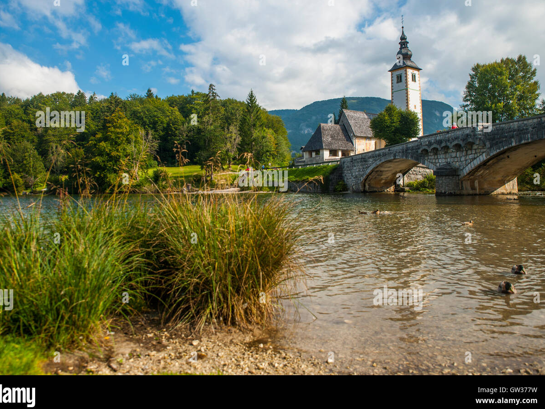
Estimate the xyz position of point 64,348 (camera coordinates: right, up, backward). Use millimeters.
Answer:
(-1900, -1315, -3164)

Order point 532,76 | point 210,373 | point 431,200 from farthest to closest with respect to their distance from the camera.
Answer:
point 532,76 > point 431,200 > point 210,373

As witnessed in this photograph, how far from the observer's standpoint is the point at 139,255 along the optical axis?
411 centimetres

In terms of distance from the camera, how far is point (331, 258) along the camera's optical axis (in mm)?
8439

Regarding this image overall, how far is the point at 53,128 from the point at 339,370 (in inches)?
3124

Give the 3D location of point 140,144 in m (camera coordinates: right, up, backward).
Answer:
(-2.43, 1.11, -6.39)

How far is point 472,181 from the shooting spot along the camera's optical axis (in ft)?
94.8

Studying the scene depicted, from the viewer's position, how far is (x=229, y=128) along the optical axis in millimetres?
71866

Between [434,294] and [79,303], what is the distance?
206 inches

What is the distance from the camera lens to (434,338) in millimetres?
4259

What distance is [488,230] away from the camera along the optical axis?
12254 millimetres

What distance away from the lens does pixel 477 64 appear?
5220 centimetres

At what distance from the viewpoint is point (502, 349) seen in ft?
13.1

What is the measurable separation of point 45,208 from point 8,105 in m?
88.6

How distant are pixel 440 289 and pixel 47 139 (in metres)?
59.3

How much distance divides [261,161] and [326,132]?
48.5 feet

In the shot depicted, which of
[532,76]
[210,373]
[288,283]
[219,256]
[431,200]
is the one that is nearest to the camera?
[210,373]

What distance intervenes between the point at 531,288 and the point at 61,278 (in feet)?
23.1

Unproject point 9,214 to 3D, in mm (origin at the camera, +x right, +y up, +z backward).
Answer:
(-3535, -135, -4631)

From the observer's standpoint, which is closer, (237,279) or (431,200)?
(237,279)

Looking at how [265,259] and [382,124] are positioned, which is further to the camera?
[382,124]

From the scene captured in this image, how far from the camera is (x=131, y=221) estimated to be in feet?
15.7

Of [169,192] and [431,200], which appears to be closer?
[169,192]
